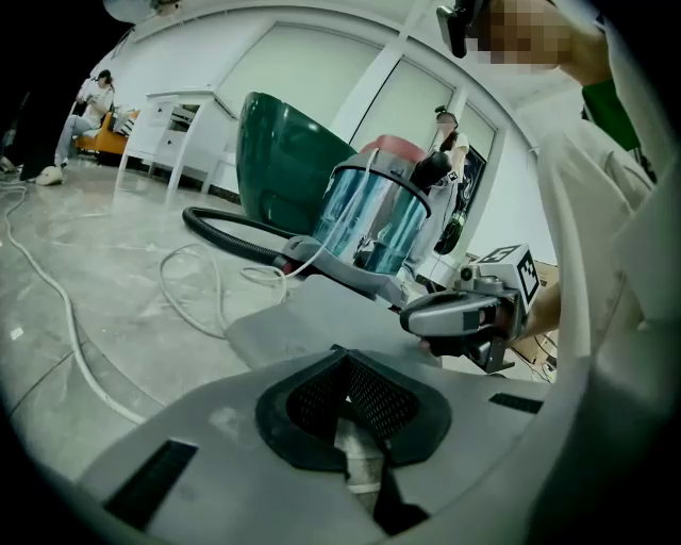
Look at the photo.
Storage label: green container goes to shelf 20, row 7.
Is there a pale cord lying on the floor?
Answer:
Yes, a pale cord runs across the floor.
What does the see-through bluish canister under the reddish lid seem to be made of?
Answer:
It seems to be made of clear, blue-tinted plastic.
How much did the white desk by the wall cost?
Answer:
I can't tell the white desk's price from a photo.
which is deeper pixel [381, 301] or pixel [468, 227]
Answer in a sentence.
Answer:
Between pixel [381, 301] and pixel [468, 227], the greater distance from the camera belongs to pixel [468, 227].
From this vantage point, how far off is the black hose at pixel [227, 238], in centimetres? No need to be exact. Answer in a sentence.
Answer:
The image puts the black hose at pixel [227, 238] at a depth of 34 cm.
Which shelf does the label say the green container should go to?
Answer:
Shelf 20
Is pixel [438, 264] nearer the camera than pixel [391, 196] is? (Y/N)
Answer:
N
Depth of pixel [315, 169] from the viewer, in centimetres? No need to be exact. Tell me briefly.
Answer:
Pixel [315, 169] sits 67 cm from the camera.
